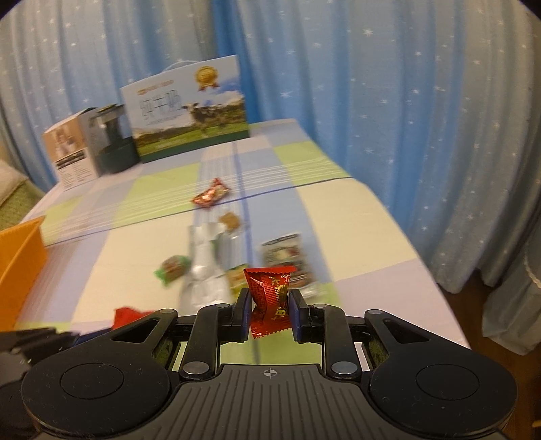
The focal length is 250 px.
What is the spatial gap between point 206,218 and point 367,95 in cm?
59.7

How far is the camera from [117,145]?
518 mm

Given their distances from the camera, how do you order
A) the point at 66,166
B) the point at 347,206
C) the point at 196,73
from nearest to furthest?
the point at 347,206 → the point at 196,73 → the point at 66,166

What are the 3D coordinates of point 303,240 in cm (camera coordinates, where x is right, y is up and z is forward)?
(3.7, -0.7, 27.6)

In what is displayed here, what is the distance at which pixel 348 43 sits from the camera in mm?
529

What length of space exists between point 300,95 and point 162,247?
59.7cm

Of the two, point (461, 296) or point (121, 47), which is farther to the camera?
point (461, 296)

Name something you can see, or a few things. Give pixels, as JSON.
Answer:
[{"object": "orange plastic basket", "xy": [19, 267]}]

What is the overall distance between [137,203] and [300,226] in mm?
287

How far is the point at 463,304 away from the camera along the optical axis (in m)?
0.910

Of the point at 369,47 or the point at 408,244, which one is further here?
the point at 369,47

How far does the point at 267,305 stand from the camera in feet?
0.444

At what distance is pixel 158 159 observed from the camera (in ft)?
1.802

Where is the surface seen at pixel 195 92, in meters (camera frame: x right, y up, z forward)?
(-0.163, 0.309, 0.477)

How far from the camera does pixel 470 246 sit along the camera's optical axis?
2.610 ft

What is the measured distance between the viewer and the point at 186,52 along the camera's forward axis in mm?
538

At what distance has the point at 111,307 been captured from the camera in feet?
0.756

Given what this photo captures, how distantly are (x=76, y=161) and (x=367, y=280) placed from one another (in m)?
0.698
